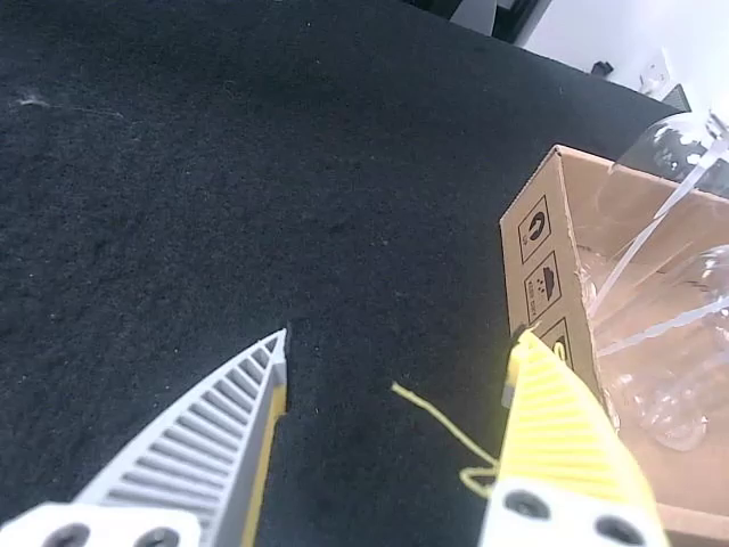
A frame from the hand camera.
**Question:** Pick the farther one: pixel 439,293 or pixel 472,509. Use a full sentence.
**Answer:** Between pixel 439,293 and pixel 472,509, the greater distance from the camera belongs to pixel 439,293.

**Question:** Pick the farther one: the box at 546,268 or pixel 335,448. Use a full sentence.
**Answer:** Between the box at 546,268 and pixel 335,448, the greater distance from the camera belongs to the box at 546,268.

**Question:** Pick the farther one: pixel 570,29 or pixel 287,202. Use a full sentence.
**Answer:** Between pixel 570,29 and pixel 287,202, the greater distance from the camera belongs to pixel 570,29.

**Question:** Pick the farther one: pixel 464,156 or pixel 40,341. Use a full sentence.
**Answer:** Between pixel 464,156 and pixel 40,341, the greater distance from the camera belongs to pixel 464,156.

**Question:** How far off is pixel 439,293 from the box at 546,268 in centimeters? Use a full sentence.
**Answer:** The 3D distance between the box at 546,268 and pixel 439,293 comes to 4.7 cm.

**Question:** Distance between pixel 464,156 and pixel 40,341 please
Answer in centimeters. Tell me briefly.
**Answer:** The 3D distance between pixel 464,156 and pixel 40,341 comes to 22.8 cm.

